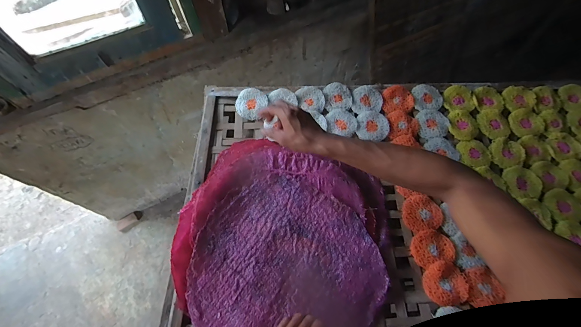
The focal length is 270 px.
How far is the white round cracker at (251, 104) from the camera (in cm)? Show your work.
Edge pixels: (259, 89), (241, 117)
Actual span ≈ 8.1 cm
Span in pixels = √((259 − 241)² + (117 − 89)²) = 33 px
Depth = focal length × actual span / span in pixels = 270 × 8.1 / 33 = 66.3 cm
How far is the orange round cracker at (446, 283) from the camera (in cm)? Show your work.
Edge pixels: (422, 284), (469, 284)
Actual span ≈ 8.7 cm
Span in pixels = 469 − 422 = 47 px
Depth = focal length × actual span / span in pixels = 270 × 8.7 / 47 = 50.0 cm
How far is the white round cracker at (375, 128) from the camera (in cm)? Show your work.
Edge pixels: (356, 130), (389, 129)
Actual span ≈ 7.9 cm
Span in pixels = √((389 − 356)² + (130 − 129)²) = 33 px
Depth = focal length × actual span / span in pixels = 270 × 7.9 / 33 = 64.6 cm
